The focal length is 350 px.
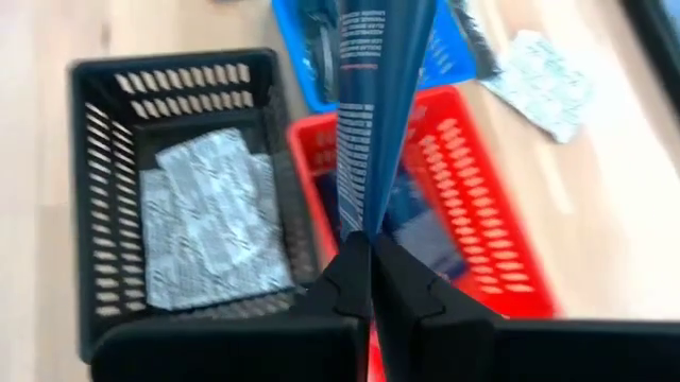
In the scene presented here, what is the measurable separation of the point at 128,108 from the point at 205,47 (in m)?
0.080

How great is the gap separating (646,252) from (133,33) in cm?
43.6

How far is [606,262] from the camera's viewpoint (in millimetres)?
268

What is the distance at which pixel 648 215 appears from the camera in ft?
0.941

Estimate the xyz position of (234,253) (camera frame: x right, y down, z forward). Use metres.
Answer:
(-0.065, 0.040, 0.216)

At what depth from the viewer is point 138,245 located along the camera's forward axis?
0.206 meters

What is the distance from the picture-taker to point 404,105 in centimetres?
9.5

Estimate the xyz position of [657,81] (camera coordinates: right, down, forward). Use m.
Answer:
(0.308, -0.104, 0.331)

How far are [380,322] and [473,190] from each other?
160 mm

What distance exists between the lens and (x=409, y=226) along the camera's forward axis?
0.741 ft

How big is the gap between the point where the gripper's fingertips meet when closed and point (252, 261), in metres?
0.128

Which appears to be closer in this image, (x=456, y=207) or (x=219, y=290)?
(x=219, y=290)

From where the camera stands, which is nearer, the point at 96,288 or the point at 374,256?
the point at 374,256

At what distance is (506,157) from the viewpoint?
0.917 feet

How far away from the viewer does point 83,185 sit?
169 millimetres

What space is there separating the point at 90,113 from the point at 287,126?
0.106 meters

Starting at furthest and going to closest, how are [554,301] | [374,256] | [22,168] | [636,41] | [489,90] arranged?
1. [636,41]
2. [489,90]
3. [22,168]
4. [554,301]
5. [374,256]

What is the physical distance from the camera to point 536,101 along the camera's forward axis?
299mm

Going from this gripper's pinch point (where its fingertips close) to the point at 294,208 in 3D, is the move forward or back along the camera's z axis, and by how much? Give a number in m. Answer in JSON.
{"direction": "forward", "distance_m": 0.094}

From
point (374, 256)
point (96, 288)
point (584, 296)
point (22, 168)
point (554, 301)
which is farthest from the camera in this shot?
point (584, 296)

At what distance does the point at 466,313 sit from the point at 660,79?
1.359 ft

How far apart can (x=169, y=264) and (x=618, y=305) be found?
12.72 inches

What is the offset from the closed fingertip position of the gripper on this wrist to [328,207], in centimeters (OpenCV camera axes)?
(-1.6, -0.7, 10.7)

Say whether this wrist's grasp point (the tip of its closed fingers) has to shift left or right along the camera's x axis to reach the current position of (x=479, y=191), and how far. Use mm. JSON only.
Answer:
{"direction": "right", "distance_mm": 79}

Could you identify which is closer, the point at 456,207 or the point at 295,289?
the point at 295,289

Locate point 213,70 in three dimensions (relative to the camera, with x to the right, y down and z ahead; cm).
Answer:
(-7.6, -7.2, 20.9)

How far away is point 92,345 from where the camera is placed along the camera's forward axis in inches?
6.01
